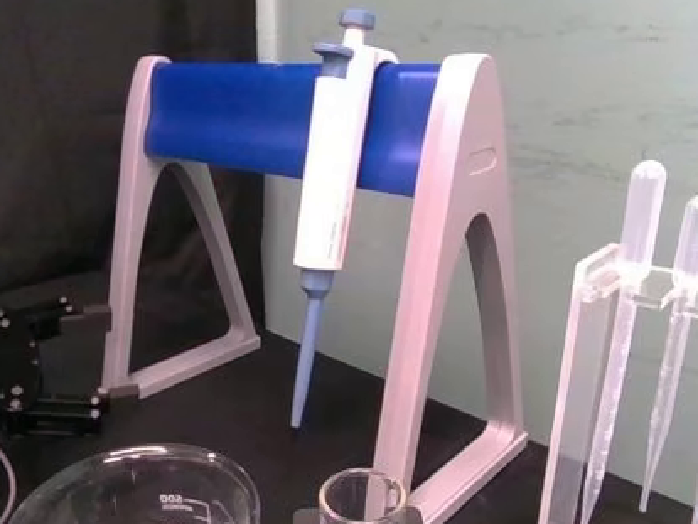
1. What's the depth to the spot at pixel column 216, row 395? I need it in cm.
It's 57.7 centimeters away.
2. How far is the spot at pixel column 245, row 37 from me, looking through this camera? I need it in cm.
Its depth is about 95.4 centimeters.
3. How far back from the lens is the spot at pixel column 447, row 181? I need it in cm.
Close to 34.0 centimeters.
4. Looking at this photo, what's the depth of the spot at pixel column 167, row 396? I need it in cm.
Its depth is about 57.3 centimeters.
